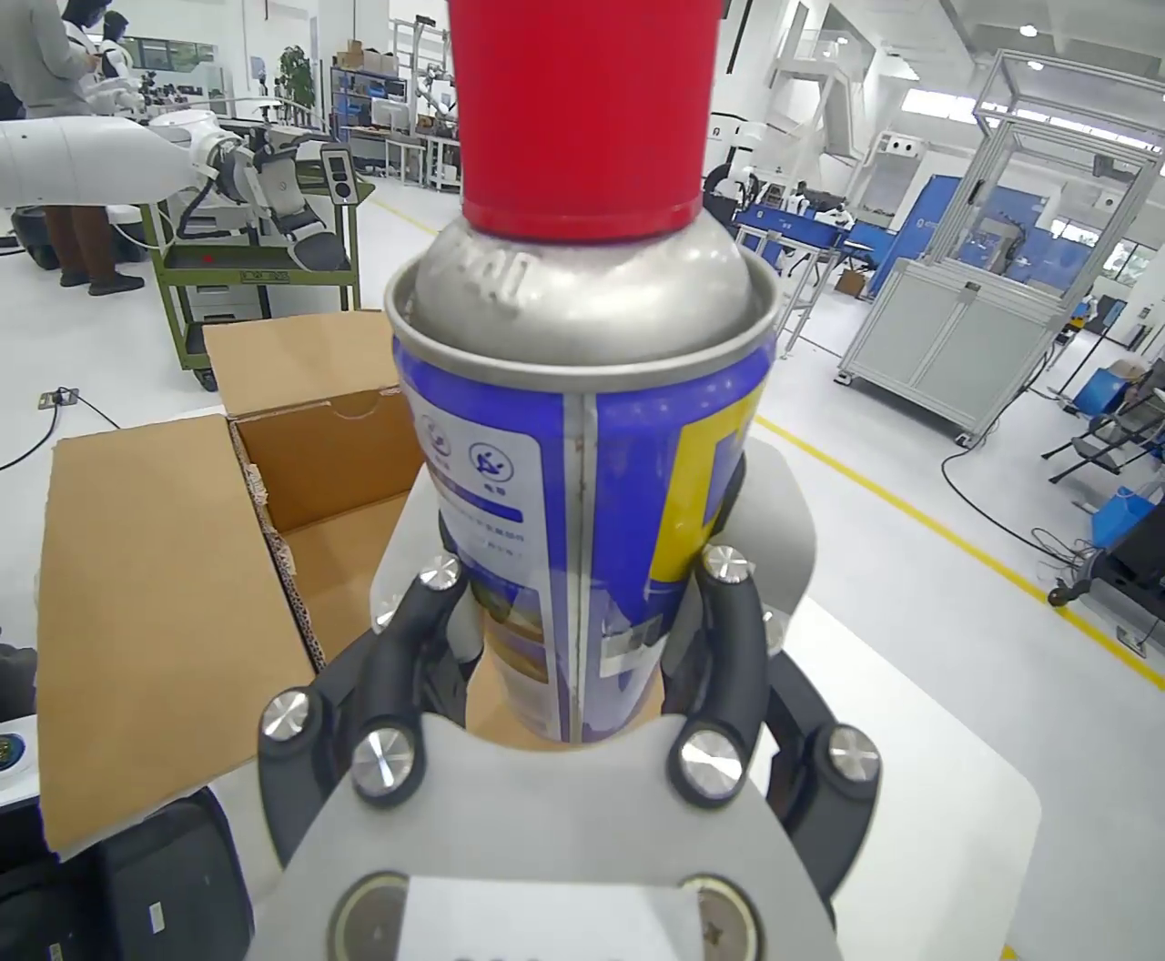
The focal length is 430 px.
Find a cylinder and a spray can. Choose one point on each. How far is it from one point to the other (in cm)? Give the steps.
Cylinder: pixel (580, 101), depth ≈ 4.7 cm
Spray can: pixel (584, 335), depth ≈ 5.5 cm
Difference in the image plane ≈ 2.5 cm
Depth difference = 5.5 − 4.7 = 0.8 cm
Straight-line distance = √(difference in the image plane² + depth difference²) = √(2.5² + 0.8²) = 2.6 cm
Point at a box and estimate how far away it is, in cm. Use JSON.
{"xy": [212, 555], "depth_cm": 25.9}
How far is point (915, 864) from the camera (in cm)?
31.8
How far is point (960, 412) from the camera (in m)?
2.420
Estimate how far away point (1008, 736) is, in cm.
109.9
